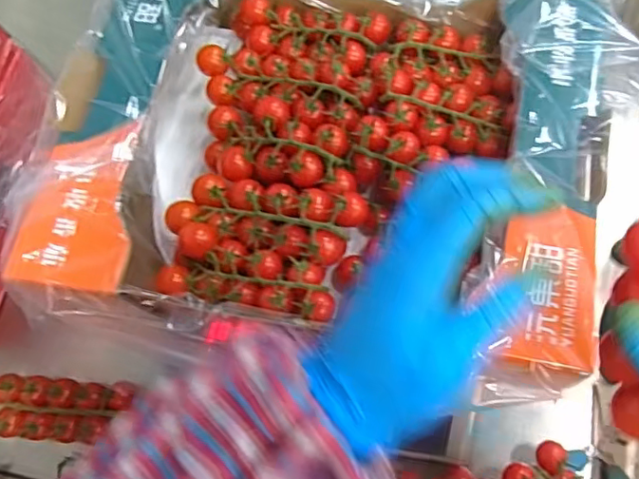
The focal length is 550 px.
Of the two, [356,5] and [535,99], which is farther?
[356,5]

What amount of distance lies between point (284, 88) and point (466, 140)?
0.151 meters

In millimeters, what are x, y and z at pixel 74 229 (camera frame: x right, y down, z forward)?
(-163, -7, 405)

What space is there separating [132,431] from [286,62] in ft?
1.035

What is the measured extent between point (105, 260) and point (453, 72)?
295mm

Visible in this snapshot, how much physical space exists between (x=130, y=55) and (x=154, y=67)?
0.018 m

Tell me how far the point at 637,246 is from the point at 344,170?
0.247 metres

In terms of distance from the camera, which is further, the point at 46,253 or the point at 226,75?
the point at 226,75

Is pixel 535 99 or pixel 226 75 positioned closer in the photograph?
pixel 535 99

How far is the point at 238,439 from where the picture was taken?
219 mm

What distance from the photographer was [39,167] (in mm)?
411

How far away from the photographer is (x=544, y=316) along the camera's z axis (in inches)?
12.93

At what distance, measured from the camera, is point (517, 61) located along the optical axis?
396 millimetres

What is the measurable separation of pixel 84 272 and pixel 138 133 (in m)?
0.104

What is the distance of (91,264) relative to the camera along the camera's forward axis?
39.4cm

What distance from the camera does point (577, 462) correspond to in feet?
1.536

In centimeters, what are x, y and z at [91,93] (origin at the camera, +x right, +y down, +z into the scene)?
(-16.3, -10.7, 43.3)

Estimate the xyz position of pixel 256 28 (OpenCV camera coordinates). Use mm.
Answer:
(-50, -177, 479)

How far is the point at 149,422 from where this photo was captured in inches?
9.47

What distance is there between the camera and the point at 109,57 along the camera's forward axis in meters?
0.437

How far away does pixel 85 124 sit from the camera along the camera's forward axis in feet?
1.399
